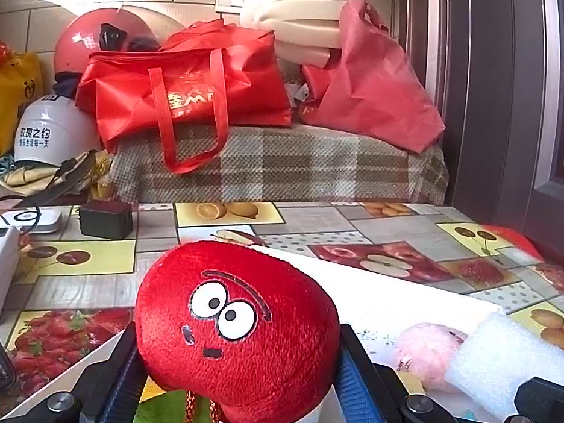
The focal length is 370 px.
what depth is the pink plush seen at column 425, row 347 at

0.203m.

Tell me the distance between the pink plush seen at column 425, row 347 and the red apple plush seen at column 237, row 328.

0.170m.

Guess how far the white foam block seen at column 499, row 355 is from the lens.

0.139m.

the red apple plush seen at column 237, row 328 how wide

0.058m.

